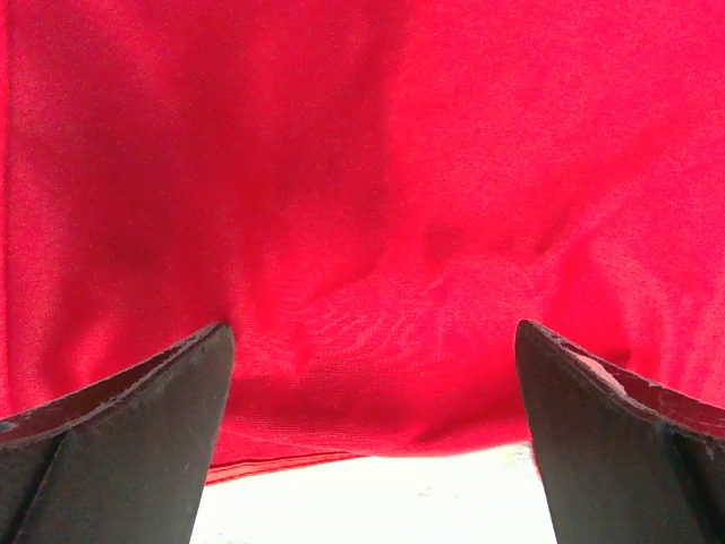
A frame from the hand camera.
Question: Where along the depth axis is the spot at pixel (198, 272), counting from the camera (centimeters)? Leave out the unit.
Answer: 15.0

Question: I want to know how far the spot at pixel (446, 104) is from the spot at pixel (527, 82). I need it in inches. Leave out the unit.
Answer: 1.1

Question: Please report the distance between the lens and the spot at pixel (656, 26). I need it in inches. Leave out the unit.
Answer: 6.3

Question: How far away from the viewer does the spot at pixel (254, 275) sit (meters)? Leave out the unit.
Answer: 0.157

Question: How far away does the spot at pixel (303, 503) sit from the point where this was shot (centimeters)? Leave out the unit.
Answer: 21.8

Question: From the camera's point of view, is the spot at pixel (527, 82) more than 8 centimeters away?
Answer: Yep.

